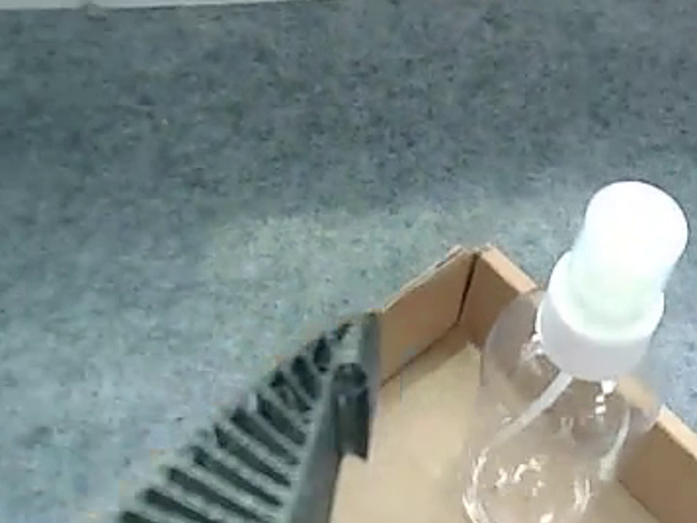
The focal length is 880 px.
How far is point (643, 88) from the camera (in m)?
0.37
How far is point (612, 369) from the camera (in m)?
0.19
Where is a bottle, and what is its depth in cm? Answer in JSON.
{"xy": [555, 422], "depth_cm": 20.0}
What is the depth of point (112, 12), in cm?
37.5
